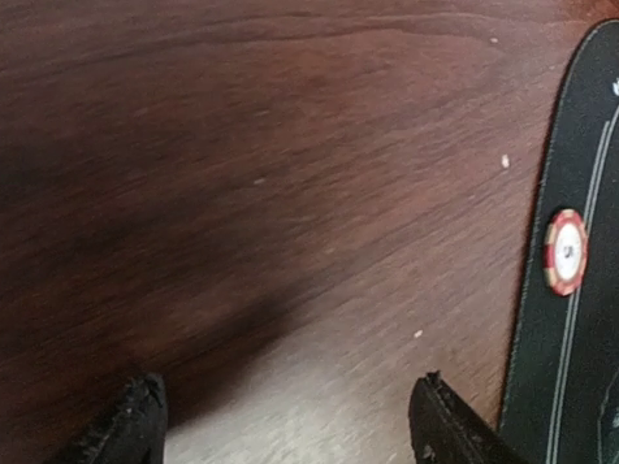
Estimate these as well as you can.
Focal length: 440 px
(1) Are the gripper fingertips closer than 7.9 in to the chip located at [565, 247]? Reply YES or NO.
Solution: YES.
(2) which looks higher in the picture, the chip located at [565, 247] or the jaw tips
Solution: The chip located at [565, 247].
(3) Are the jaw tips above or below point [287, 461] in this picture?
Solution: Above.
